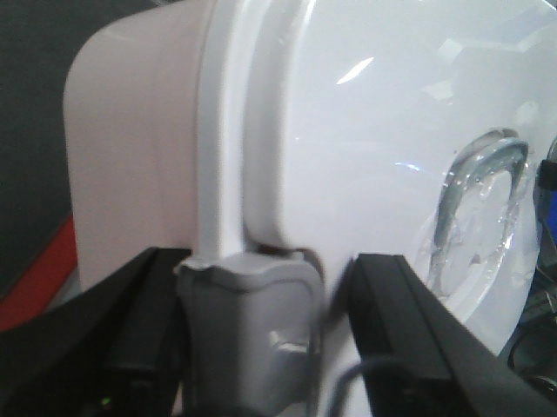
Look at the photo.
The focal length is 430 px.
[INFO] more distant: the grey latch at (248,330) or the recessed handle at (483,200): The recessed handle
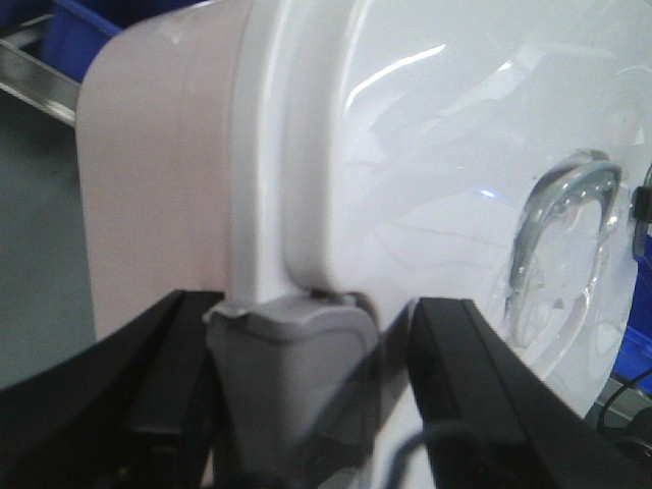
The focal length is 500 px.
[INFO] more distant: point (130,165) or the grey end latch at (290,382): Point (130,165)
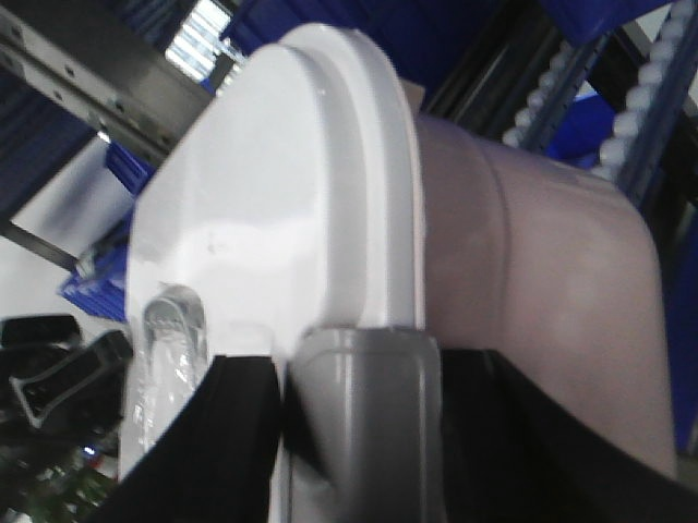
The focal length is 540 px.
[INFO] more distant: the lid at (273,186) or the grey latch at (365,415): The lid
